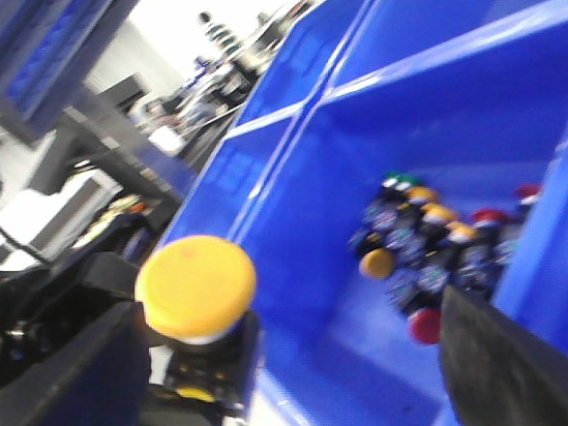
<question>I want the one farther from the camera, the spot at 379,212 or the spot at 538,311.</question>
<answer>The spot at 379,212 is further away.</answer>
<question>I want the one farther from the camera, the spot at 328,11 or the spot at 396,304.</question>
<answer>The spot at 328,11 is further away.</answer>
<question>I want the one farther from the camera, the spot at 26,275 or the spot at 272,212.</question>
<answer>The spot at 272,212 is further away.</answer>
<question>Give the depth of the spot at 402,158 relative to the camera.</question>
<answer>It's 66.4 cm away.</answer>
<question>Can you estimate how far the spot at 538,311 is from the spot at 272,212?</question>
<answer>Just about 42.0 cm.</answer>
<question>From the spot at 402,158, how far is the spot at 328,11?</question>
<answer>About 49.1 cm, straight-line.</answer>
